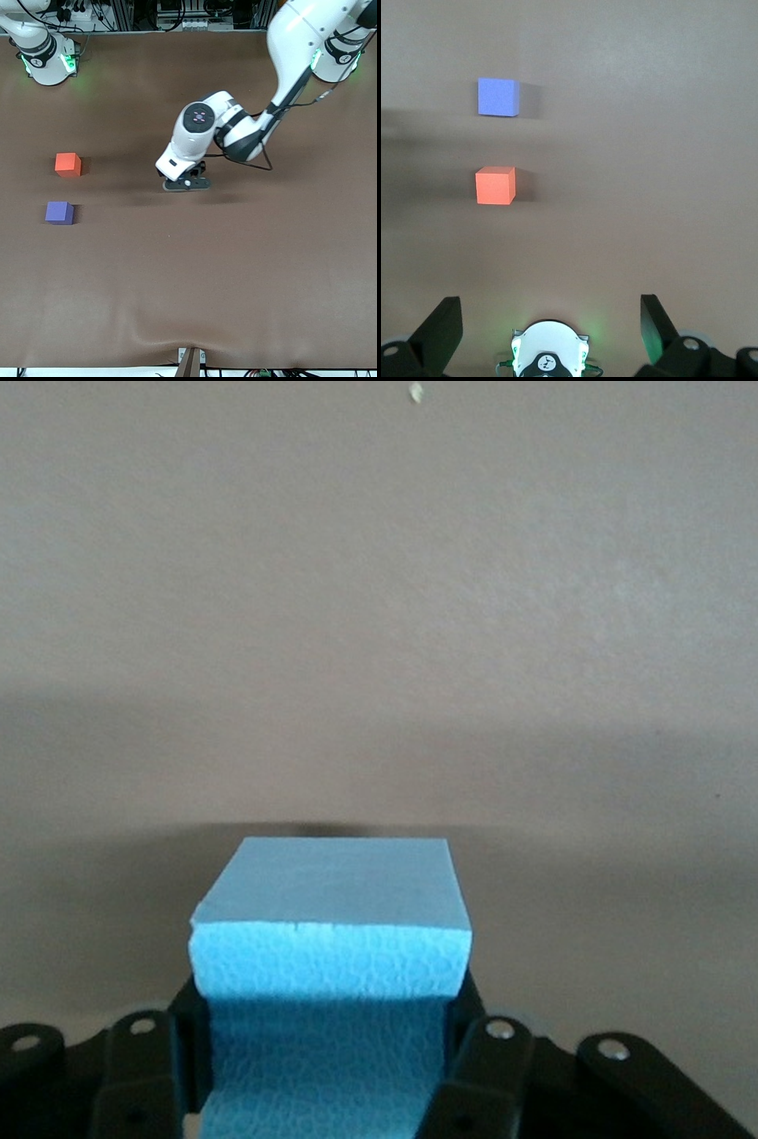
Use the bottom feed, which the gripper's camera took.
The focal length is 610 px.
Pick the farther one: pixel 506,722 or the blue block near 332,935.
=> Pixel 506,722.
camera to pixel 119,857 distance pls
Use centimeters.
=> Roughly 20.2 centimeters.
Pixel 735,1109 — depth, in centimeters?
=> Roughly 26.2 centimeters.
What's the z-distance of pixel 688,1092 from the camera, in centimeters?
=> Roughly 9.7 centimeters.
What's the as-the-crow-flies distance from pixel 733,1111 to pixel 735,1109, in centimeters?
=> Roughly 0.6 centimeters.
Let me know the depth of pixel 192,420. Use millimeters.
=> Roughly 187 millimeters.
